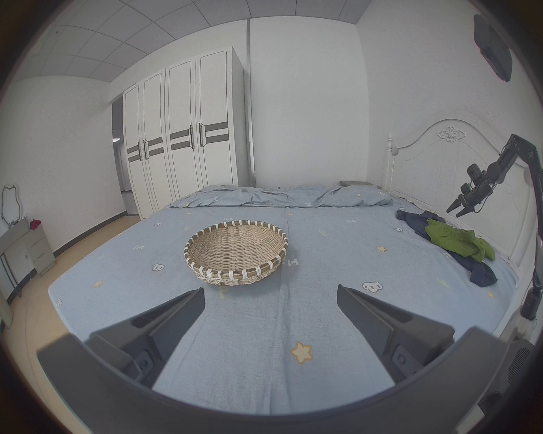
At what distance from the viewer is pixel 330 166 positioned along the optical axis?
1.767 m

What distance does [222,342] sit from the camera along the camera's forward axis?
0.200 m

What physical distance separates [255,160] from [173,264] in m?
1.671

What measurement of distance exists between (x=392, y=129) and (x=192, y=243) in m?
1.852

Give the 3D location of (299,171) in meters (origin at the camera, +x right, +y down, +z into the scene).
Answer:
(0.366, -0.595, 1.827)

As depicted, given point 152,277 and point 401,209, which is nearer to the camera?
point 152,277

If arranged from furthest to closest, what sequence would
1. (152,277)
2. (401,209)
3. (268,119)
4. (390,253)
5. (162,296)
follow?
(268,119) → (401,209) → (390,253) → (152,277) → (162,296)

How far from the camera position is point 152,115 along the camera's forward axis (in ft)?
3.784

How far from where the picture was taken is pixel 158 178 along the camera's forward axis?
1.440m

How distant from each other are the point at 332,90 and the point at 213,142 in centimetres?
158.5

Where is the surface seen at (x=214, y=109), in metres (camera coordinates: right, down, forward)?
(-0.542, -1.033, 1.150)

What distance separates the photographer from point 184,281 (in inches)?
13.42

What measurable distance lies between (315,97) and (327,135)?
515 millimetres

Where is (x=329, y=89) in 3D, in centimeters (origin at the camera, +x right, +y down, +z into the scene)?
(72.6, -160.6, 139.4)

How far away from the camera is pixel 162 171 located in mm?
1405

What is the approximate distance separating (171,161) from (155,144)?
0.316 m

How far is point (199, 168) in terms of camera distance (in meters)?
1.378

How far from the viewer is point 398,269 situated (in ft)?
1.084

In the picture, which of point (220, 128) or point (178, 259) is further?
point (220, 128)

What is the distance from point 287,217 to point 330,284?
1.451 feet

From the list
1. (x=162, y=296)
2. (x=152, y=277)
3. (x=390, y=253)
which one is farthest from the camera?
(x=390, y=253)

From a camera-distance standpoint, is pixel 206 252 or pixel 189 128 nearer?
pixel 206 252

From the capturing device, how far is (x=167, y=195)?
1521 millimetres
